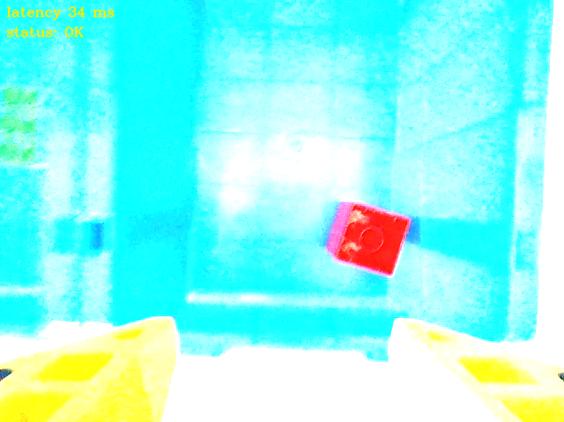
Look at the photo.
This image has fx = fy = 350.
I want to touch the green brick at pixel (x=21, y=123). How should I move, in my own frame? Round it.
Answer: left by 6 in, up by 1 in, forward by 5 in
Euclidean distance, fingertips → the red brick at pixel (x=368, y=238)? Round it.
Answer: approximately 4 in
